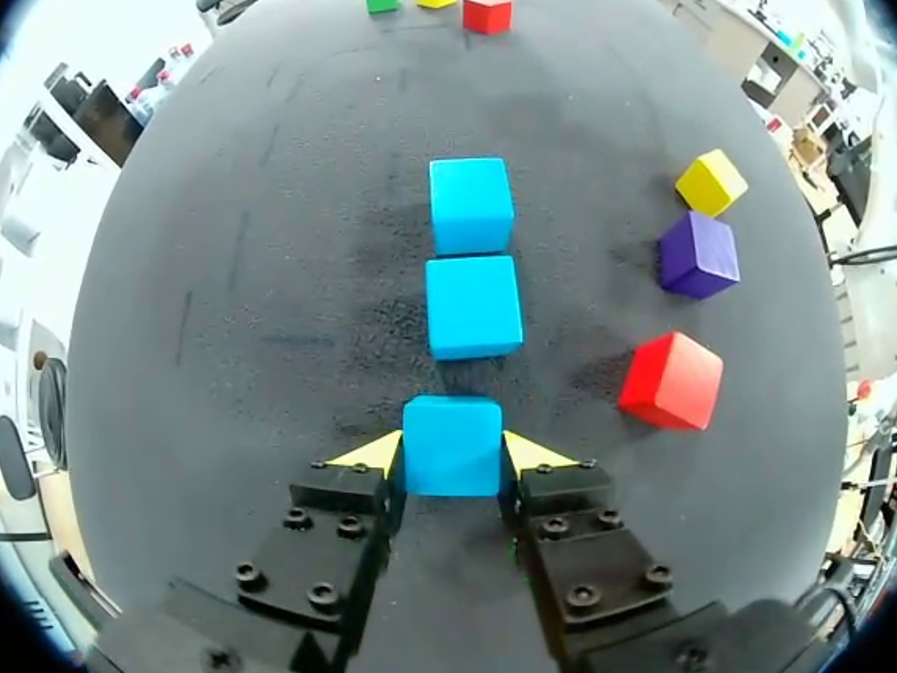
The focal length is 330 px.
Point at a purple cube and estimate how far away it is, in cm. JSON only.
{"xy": [698, 245], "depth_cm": 11.2}
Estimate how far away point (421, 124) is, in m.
0.168
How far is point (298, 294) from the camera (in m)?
0.139
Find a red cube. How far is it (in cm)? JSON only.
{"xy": [675, 375], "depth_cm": 9.8}
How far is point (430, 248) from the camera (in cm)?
14.5
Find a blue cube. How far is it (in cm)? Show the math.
Pixel: (469, 187)
Opposite edges: (431, 208), (512, 203)
Size in the image = √((512 − 431)² + (208 − 203)²) = 81 px
Real size ≈ 3.0 cm
Distance from the camera = focal length × real size / size in the image = 330 × 3.0 / 81 = 12.2 cm
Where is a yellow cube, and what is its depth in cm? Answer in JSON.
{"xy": [712, 182], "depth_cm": 12.9}
